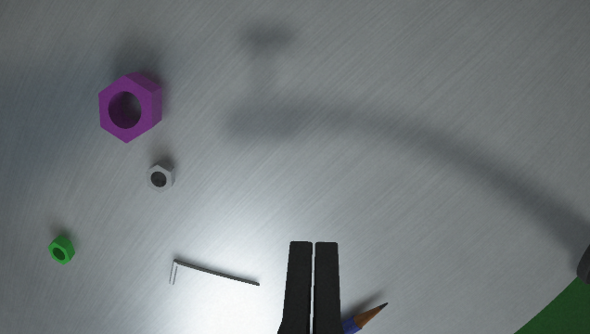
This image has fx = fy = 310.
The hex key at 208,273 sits 8 in from the camera.
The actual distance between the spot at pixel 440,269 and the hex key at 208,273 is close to 7 in.
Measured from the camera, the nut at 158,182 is 7 in away.
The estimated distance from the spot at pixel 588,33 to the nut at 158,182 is 14 in.
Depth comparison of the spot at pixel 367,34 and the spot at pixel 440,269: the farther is the spot at pixel 440,269.
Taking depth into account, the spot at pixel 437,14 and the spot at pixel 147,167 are 8 in apart.
